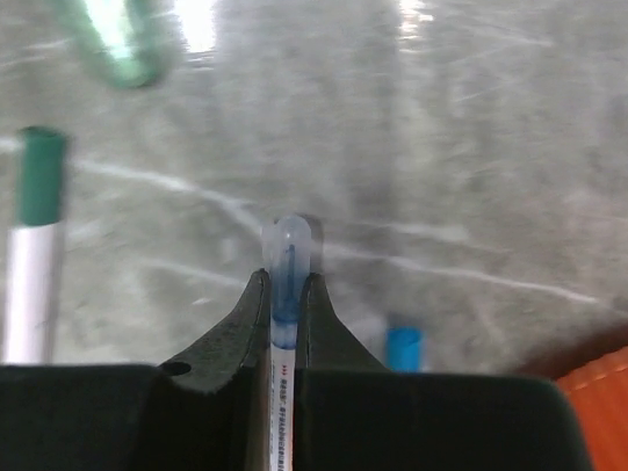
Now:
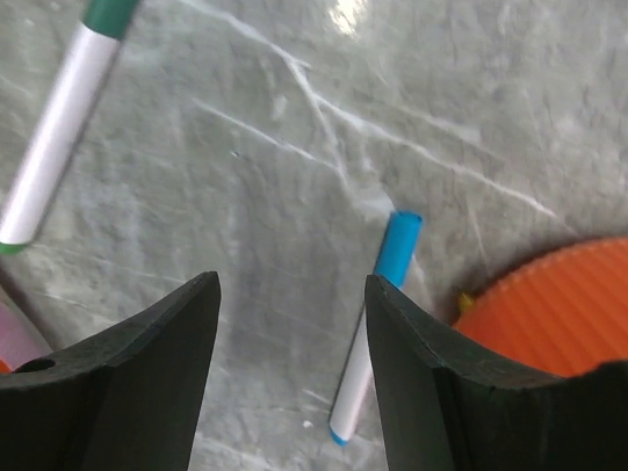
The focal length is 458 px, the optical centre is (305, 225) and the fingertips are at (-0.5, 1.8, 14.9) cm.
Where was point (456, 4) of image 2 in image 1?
[391, 99]
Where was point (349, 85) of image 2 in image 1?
[296, 211]
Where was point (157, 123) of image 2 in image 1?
[116, 287]
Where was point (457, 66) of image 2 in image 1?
[415, 165]
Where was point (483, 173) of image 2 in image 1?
[484, 271]
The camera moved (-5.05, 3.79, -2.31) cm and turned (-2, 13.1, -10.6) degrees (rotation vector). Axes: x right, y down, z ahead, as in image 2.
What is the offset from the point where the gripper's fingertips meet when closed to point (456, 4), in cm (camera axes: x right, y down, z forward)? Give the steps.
Same point in image 1: (391, 99)
Lens distortion: small
Without the rotation = (391, 99) rotated by (2, -13.1, 10.6) degrees = (309, 93)
Shift in x = 309 - 456 = -147 px
Pixels from centre = 309 - 305 = 4 px
Depth = (focal length * move right - pixels from centre * move ahead) / shift = (458 * (-5.05) - 4 * (-2.31)) / (-147) = (-2312.9 - (-9.24)) / (-147) = -2303.66 / (-147) = 15.7 cm
Right of the camera = (x - centre x) * depth / focal length = (456 - 305) * 15.7 / 458 = 5.2 cm
Down from the camera = (y - centre y) * depth / focal length = (4 - 225) * 15.7 / 458 = -7.6 cm
Offset = (right, down, depth) - fingertips = (5.2, -7.6, 15.7) - (-0.5, 1.8, 14.9) = (5.7, -9.4, 0.8) cm
Would the fingertips close on that exact spot? no
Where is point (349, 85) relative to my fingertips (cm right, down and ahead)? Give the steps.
Same point in image 1: (296, 211)
Lens distortion: small
Without the rotation = (296, 211) rotated by (2, -13.1, 10.6) degrees = (194, 183)
Shift in x = 194 - 349 = -155 px
Pixels from centre = 194 - 305 = -111 px
Depth = (focal length * move right - pixels from centre * move ahead) / shift = (458 * (-5.05) - (-111) * (-2.31)) / (-155) = (-2312.9 - 256.41) / (-155) = -2569.31 / (-155) = 16.6 cm
Right of the camera = (x - centre x) * depth / focal length = (349 - 305) * 16.6 / 458 = 1.6 cm
Down from the camera = (y - centre y) * depth / focal length = (85 - 225) * 16.6 / 458 = -5.1 cm
Offset = (right, down, depth) - fingertips = (1.6, -5.1, 16.6) - (-0.5, 1.8, 14.9) = (2.1, -6.9, 1.7) cm
Would the fingertips close on that exact spot? no
